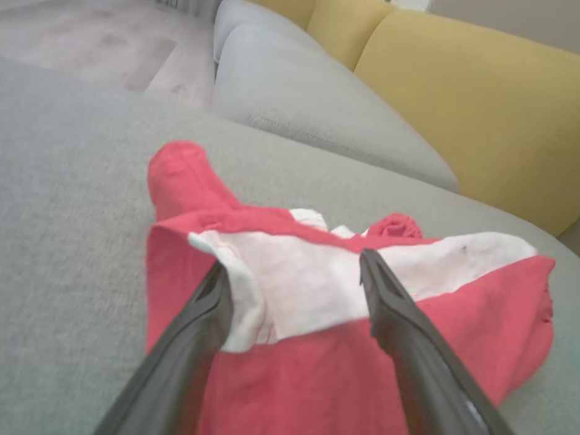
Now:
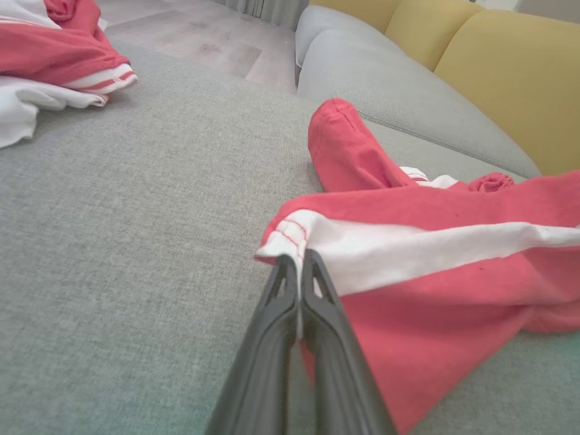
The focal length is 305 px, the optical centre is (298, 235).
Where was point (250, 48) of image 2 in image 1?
[163, 41]
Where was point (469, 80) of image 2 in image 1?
[387, 80]
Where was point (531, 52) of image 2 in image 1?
[442, 54]
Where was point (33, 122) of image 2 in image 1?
out of view
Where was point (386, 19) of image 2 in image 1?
[307, 14]
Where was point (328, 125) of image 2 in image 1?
[167, 179]
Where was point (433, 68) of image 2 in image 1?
[352, 67]
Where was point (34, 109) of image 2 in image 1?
out of view
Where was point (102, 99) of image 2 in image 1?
out of view
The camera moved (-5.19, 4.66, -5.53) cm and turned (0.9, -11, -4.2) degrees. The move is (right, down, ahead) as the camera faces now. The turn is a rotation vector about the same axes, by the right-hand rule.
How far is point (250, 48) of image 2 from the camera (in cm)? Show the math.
Match in image 1: (163, 41)
Lens distortion: small
With the camera's turn undone = (163, 41) rotated by (-0.9, 11, 4.2) degrees = (242, 52)
Shift in x = 242 − 250 = -8 px, too small to triangulate
Depth by eye ≈ 201.3 cm
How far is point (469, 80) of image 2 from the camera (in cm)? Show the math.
Match in image 1: (387, 80)
Lens distortion: small
With the camera's turn undone = (387, 80) rotated by (-0.9, 11, 4.2) degrees = (466, 83)
Shift in x = 466 − 469 = -3 px, too small to triangulate
Depth by eye ≈ 117.1 cm
